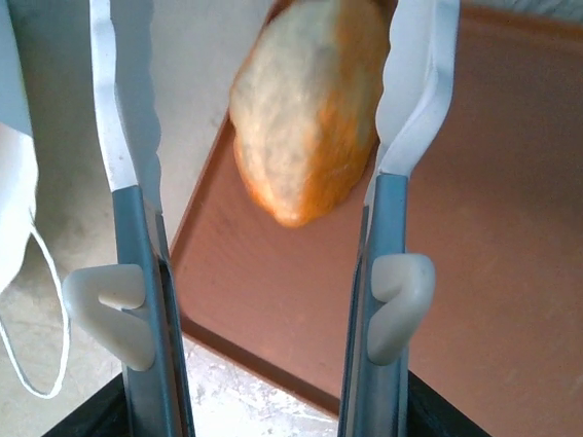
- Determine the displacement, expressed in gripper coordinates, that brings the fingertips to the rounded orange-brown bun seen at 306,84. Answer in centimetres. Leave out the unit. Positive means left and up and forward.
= [-2.3, 4.9, 16.3]
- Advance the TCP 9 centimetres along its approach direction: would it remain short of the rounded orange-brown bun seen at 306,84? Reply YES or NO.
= YES.
